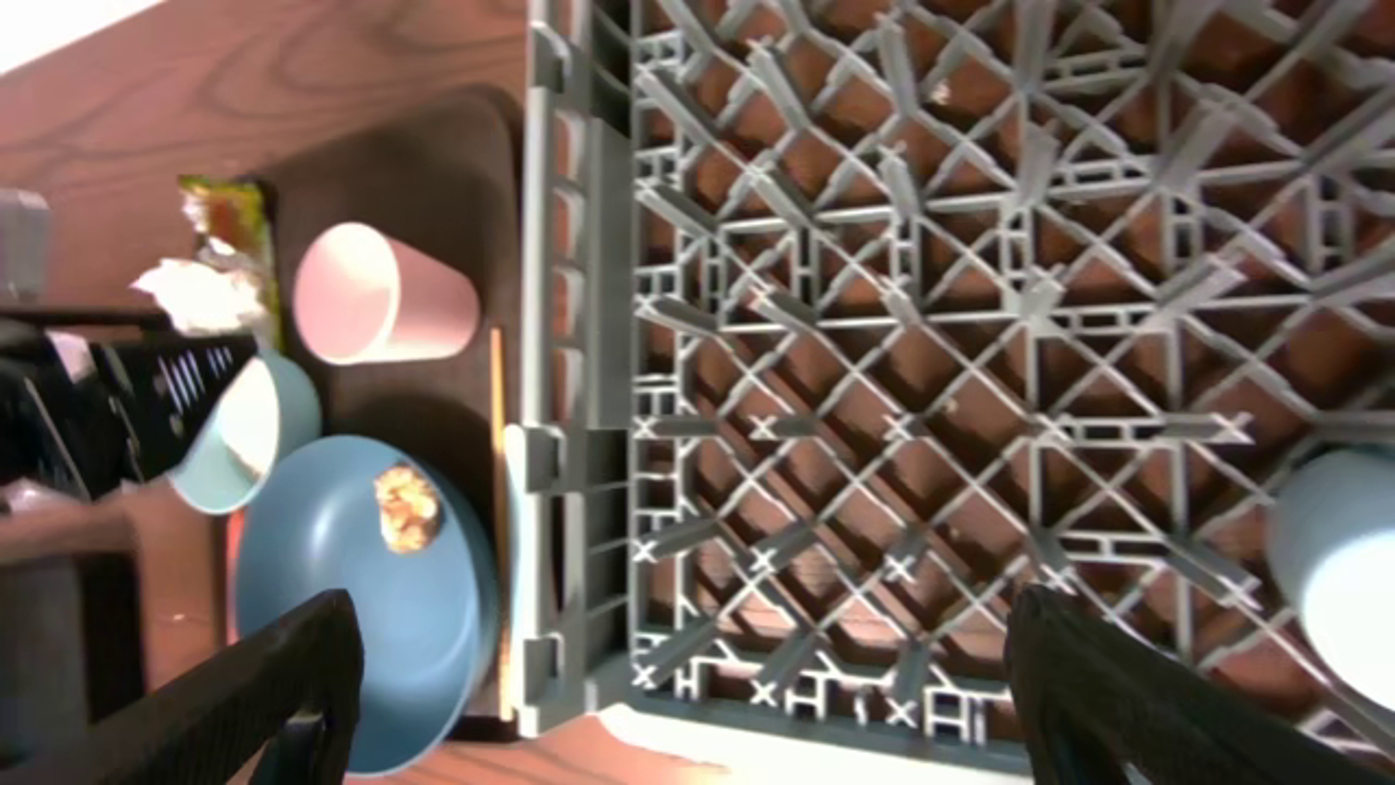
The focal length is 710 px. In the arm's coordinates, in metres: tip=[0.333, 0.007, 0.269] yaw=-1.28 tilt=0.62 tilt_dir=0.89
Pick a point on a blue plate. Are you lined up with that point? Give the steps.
Blue plate: pixel (423, 596)
Where the gripper would land if lowered vertically: (902, 500)
Error right in the picture ≈ -0.301 m
Error up in the picture ≈ -0.075 m
Picture right, in the arm's axes = (cos(yaw), sin(yaw)) = (cos(-1.28), sin(-1.28)) = (0.287, -0.958)
Picture up, in the arm's axes = (-sin(yaw), cos(yaw)) = (0.958, 0.287)
Move = error right * picture right + error up * picture up = -0.301 * (0.287, -0.958) + (-0.075) * (0.958, 0.287) = (-0.158, 0.267) m
Goal = tip + move = (0.333, 0.007) + (-0.158, 0.267) = (0.175, 0.274) m
Distance to move = sqrt((-0.158)^2 + 0.267^2) = 0.310 m
Lined up (within 0.02 m)? 0.310 >= 0.02, so no
